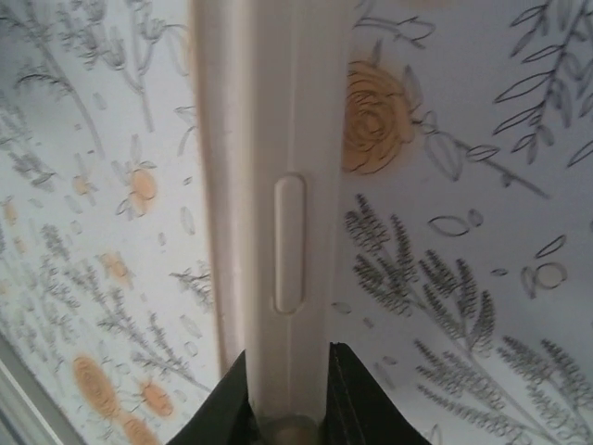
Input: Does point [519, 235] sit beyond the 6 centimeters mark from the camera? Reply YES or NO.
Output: YES.
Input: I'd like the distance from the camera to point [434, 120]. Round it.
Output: 9 centimeters.
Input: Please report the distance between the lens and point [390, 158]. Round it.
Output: 10 centimeters.
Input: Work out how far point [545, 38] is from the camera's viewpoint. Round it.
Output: 8 centimeters.
